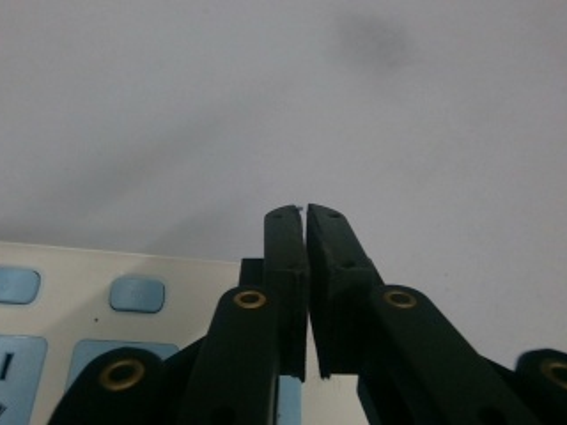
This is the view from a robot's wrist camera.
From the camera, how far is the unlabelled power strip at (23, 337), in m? ~0.121 m
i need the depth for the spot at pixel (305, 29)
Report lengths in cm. ~25.1 cm
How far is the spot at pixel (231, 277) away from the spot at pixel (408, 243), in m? ~0.103 m
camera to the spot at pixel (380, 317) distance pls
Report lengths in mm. ~68 mm
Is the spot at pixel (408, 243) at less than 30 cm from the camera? yes
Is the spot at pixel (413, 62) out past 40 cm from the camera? no
